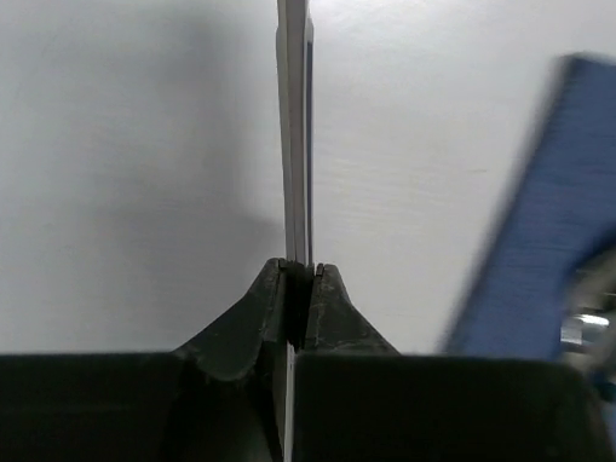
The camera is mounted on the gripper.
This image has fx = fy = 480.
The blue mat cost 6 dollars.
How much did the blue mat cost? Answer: 6 dollars
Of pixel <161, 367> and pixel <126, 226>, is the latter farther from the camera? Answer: Yes.
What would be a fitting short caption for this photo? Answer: Gripper over a pale surface
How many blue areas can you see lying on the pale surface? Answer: There is one blue area.
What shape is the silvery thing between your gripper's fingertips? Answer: Long, thin and straight
